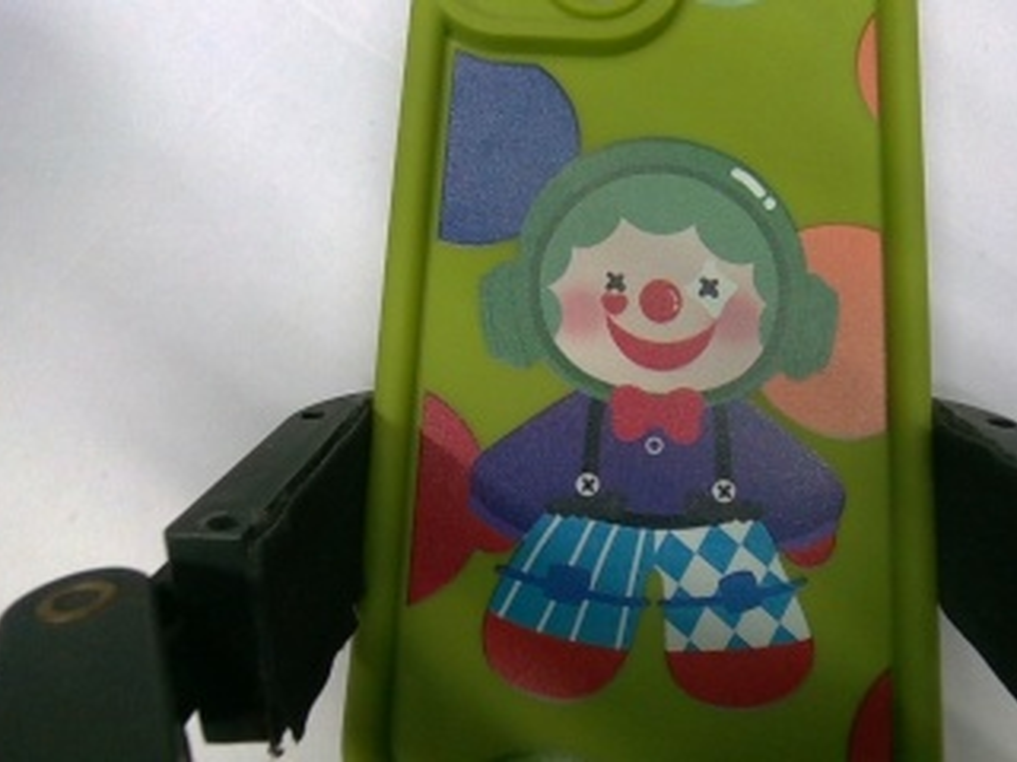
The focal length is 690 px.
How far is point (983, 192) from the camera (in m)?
0.110
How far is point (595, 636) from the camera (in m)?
0.078
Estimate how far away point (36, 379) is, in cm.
11.0
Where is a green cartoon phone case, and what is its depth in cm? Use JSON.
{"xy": [653, 595], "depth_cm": 7.8}
